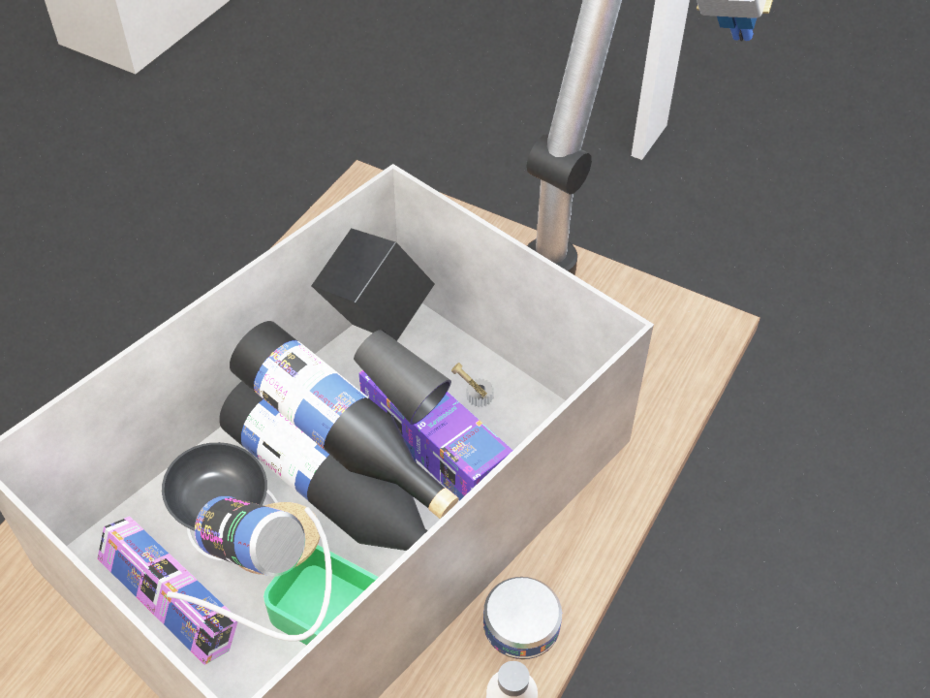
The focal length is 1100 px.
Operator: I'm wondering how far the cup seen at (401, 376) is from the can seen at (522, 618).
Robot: 0.30 m
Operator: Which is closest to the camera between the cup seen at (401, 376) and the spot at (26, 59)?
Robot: the cup seen at (401, 376)
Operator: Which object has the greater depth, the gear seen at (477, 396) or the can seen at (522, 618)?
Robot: the gear
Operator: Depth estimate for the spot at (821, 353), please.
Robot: 2.42 m
